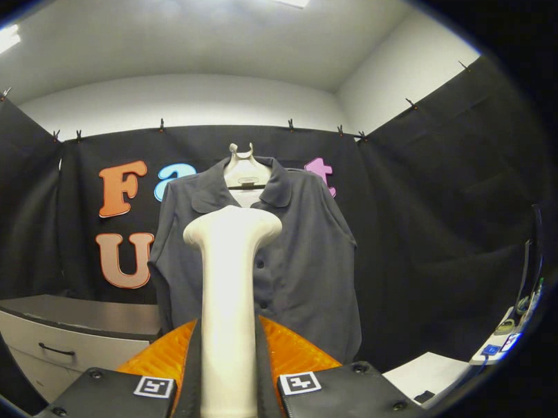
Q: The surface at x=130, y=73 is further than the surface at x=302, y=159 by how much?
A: The depth gap between the surface at x=302, y=159 and the farther surface at x=130, y=73 is 0.21 m.
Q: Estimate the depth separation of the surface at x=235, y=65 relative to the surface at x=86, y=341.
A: The depth of the surface at x=235, y=65 exceeds that of the surface at x=86, y=341 by 1.60 m.
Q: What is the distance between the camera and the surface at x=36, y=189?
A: Looking through the camera, the surface at x=36, y=189 is about 0.62 m away.
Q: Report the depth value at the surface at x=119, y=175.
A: The surface at x=119, y=175 is at a depth of 0.99 m.
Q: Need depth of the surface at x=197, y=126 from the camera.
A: Along the camera's viewing axis, the surface at x=197, y=126 is 1.24 m out.
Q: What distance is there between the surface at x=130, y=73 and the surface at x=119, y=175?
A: Straight-line distance, the surface at x=130, y=73 to the surface at x=119, y=175: 1.66 m.
